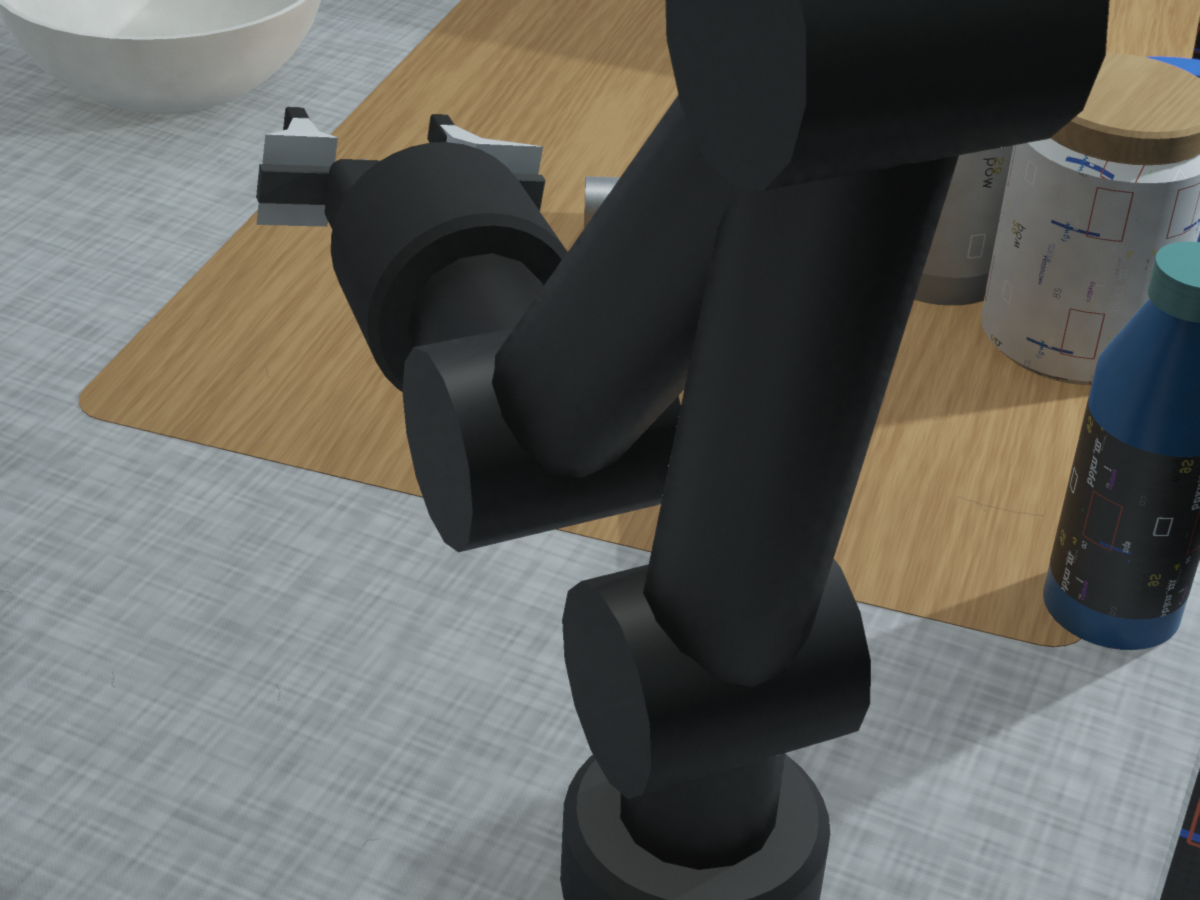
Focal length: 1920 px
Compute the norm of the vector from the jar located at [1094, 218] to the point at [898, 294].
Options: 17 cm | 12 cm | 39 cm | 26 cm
39 cm
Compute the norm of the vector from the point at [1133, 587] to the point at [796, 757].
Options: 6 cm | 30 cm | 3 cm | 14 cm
14 cm
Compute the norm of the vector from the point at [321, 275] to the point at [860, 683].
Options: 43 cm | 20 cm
43 cm
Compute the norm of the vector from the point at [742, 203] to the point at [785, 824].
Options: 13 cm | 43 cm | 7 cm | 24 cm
24 cm
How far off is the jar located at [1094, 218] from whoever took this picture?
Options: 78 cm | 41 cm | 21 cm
78 cm
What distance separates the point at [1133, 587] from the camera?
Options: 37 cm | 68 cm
68 cm
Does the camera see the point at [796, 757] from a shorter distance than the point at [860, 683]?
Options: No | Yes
No
